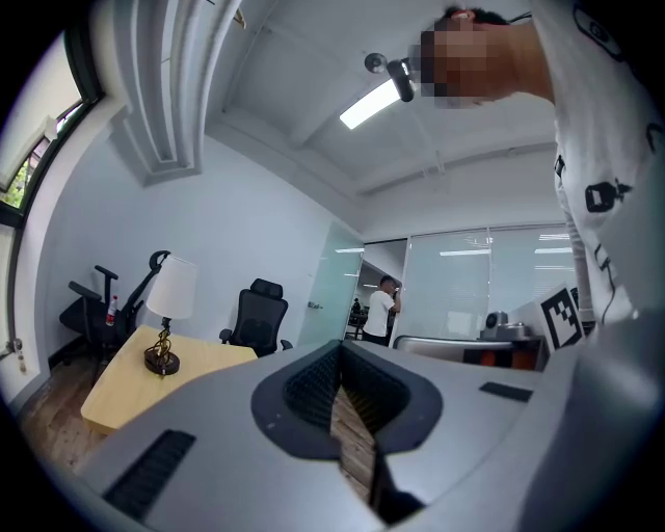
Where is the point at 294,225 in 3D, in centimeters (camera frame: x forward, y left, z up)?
(204.3, 55.3, 52.7)

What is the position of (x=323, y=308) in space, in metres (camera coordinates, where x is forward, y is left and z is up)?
(2.296, 0.179, -0.645)

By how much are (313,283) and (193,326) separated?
61.15 inches

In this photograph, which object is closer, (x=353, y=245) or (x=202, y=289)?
(x=202, y=289)

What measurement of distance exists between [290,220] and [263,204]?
40.7cm

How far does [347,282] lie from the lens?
2.600m

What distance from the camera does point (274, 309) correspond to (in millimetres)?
1568

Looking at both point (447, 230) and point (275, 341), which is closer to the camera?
point (275, 341)

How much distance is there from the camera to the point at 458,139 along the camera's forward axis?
1454mm

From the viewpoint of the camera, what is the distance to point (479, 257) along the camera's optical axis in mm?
1451

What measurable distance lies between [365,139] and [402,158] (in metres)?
0.667

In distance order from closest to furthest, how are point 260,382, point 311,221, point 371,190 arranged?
1. point 260,382
2. point 311,221
3. point 371,190

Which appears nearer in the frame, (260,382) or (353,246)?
(260,382)

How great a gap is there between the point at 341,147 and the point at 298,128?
0.715 m

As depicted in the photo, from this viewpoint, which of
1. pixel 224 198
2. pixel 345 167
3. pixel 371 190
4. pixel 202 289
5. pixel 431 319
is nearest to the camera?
pixel 202 289

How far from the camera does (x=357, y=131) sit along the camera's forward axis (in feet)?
6.039

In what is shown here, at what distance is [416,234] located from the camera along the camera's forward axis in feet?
6.961

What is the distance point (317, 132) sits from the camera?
1.943 metres

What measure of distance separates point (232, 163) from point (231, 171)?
4.65 inches

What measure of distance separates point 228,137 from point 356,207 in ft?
7.912

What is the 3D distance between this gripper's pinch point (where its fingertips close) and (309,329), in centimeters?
223.2

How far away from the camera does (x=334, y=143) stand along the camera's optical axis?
210.9 centimetres

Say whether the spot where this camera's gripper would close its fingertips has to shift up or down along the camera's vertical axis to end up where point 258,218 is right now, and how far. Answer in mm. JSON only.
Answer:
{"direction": "up", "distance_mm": 610}

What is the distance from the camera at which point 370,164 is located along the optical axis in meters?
2.394

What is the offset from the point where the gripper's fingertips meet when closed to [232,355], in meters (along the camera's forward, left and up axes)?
(0.511, 0.510, -0.389)

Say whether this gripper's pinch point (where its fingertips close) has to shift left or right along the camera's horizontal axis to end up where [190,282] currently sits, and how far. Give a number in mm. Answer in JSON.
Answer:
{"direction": "left", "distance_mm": 469}

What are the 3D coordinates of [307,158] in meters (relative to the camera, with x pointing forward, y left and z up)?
(2.225, 0.460, 1.718)
